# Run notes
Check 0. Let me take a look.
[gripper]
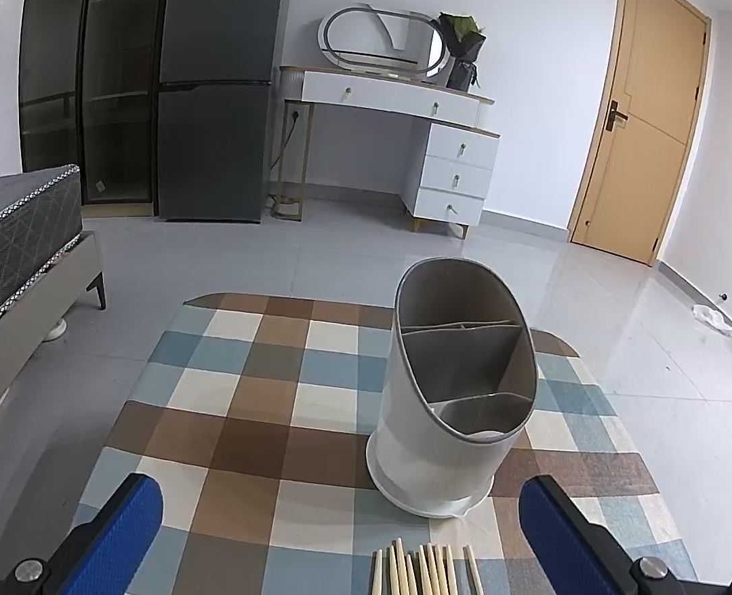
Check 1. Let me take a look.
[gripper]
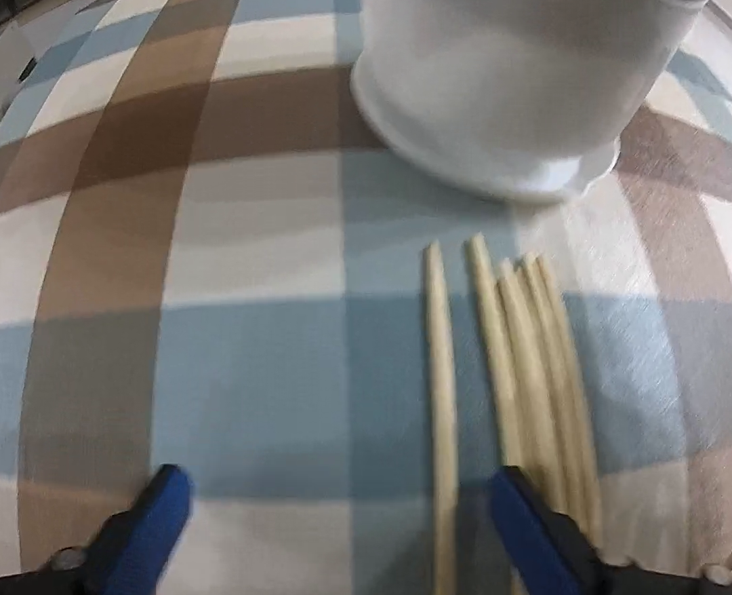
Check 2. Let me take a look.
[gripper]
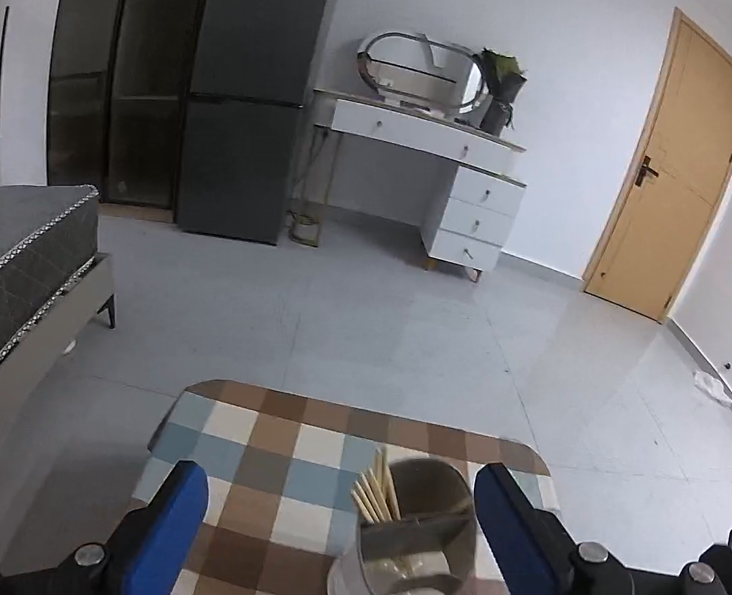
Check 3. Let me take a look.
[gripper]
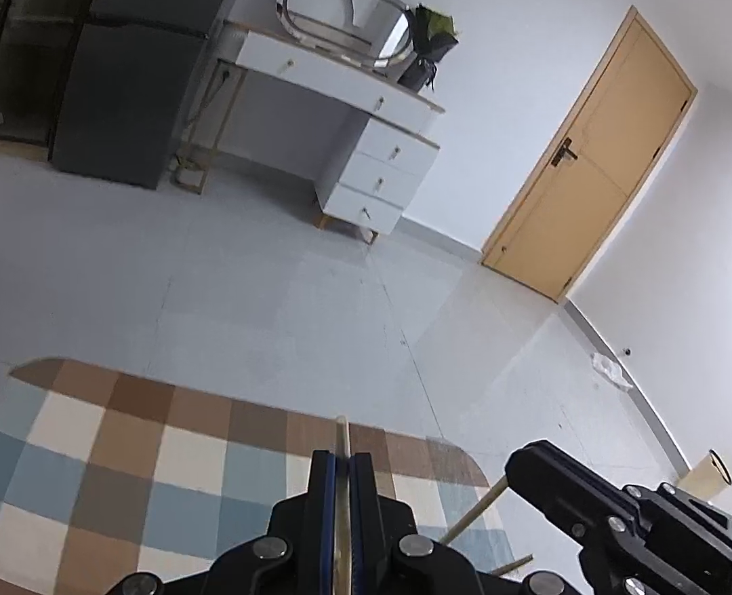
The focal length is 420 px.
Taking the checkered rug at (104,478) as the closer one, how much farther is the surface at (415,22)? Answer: Around 1.38 meters.
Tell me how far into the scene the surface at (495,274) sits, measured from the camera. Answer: Around 2.72 meters.
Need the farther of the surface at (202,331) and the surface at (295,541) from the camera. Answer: The surface at (202,331).
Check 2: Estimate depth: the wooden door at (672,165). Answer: Around 2.10 meters.
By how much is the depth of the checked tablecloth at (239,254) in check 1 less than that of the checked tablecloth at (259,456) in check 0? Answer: 0.19 meters.
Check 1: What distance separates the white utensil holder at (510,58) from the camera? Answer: Around 0.09 meters.
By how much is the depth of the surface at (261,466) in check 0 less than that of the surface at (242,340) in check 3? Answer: 0.71 meters.
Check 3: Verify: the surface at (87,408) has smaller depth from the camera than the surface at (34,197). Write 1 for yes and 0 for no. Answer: 1
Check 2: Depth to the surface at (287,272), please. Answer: Around 1.69 meters.
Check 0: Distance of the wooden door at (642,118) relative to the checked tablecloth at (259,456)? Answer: Around 3.03 meters.
